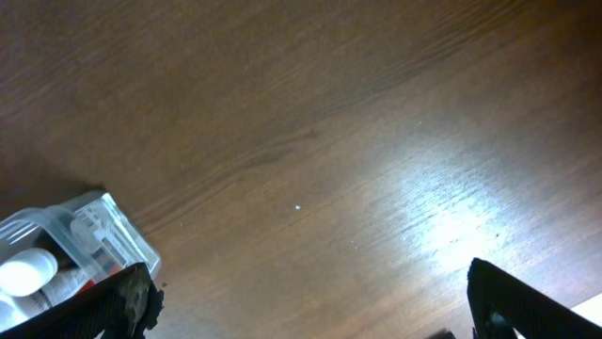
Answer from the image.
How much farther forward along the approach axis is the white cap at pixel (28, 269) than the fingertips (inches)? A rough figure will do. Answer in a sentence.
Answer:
Along the tool axis, the white cap at pixel (28, 269) sits beyond the tool tip by 4 in.
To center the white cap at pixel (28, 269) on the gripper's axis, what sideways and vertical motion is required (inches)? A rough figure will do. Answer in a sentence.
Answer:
To center the white cap at pixel (28, 269) on the tool axis, the gripper moves 8 in to the left and 3 in down.
